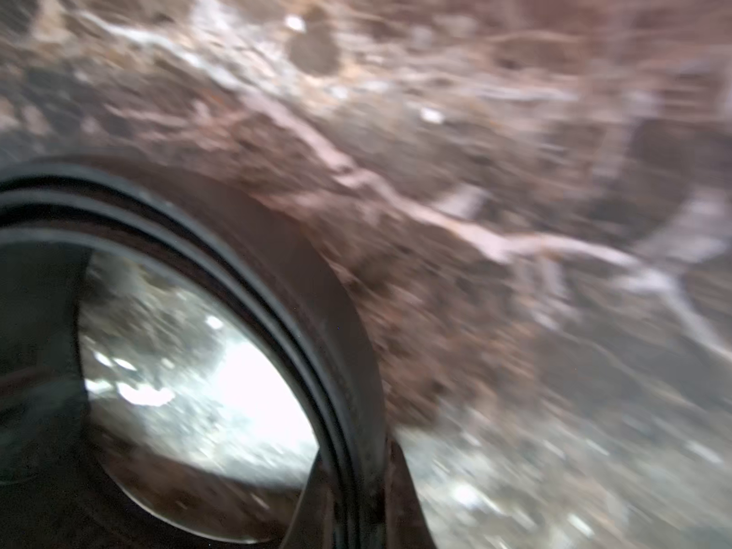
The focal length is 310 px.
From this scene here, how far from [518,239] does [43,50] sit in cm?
16.0

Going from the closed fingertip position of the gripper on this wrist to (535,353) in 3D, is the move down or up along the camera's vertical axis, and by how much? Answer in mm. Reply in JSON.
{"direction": "up", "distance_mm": 29}

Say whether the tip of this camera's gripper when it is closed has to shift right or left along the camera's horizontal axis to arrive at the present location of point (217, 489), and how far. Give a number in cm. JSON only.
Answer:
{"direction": "left", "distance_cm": 5.7}

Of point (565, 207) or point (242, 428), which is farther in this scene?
point (242, 428)

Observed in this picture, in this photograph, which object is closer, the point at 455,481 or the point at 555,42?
the point at 555,42

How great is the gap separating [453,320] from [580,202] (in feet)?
0.16

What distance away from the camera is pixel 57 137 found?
0.10 metres

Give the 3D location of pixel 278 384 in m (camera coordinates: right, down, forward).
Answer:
(-0.032, 0.037, 0.110)

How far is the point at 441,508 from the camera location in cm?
11.4

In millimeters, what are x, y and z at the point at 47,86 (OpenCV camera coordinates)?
(-104, -57, 97)

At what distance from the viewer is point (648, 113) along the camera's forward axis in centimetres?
8.8

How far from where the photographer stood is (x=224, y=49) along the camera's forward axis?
0.301ft

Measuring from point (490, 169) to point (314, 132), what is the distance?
0.05 m

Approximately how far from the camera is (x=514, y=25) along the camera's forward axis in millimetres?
86

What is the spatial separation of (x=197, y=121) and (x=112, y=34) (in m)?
0.04

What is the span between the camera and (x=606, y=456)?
0.11m

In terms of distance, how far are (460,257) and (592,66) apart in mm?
58

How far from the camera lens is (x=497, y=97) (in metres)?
0.09

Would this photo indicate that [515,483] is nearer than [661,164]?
No

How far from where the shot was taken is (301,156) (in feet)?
0.31

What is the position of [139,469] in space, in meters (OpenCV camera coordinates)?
(-0.093, 0.075, 0.121)

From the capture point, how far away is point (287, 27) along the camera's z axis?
0.09m

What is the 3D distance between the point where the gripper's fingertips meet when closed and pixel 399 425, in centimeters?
2.1

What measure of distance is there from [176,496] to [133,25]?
0.16 meters

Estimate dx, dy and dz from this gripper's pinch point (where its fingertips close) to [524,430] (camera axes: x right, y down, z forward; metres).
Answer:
(0.057, -0.003, 0.012)
